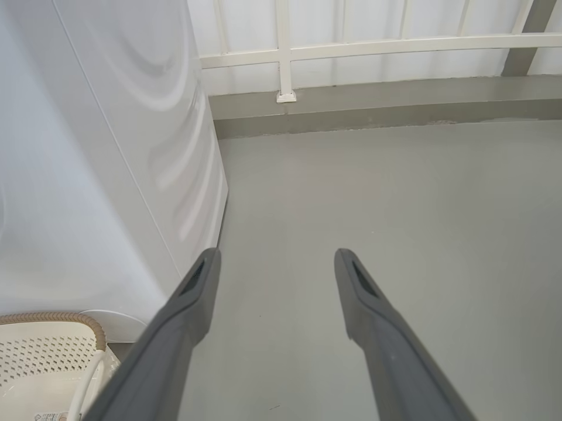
Estimate the true distance between the surface at (x=485, y=319) and the surface at (x=64, y=392). Tell me briefly.
64 cm or so.

Depth reading at the surface at (x=485, y=319)? Tell me briefly.
Approximately 44 cm.

The surface at (x=347, y=102) and the surface at (x=422, y=247): which is further from the camera? Tell me briefly.
The surface at (x=347, y=102) sits farther back.

In three-dimensional space, how far apart are the surface at (x=269, y=54) and the surface at (x=347, y=102)? Tell me briefly.
They're about 29 cm apart.

